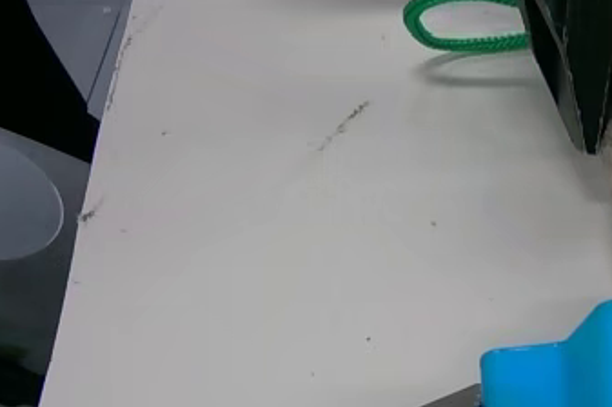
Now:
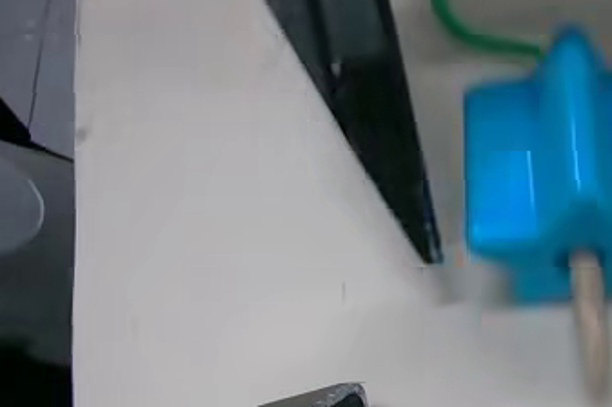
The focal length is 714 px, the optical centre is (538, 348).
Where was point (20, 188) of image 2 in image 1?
[46, 194]
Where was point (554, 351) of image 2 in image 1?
out of view
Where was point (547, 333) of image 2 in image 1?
out of view
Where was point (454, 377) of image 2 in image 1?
out of view
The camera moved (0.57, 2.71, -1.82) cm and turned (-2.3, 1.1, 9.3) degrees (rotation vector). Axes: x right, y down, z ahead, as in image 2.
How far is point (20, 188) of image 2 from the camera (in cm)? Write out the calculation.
In image 1: (46, 194)
Lens distortion: too large to triangulate
Depth by eye ≈ 29.2 cm
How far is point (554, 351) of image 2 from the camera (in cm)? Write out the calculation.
In image 1: out of view, so can't triangulate
Depth by eye ≈ 11.4 cm
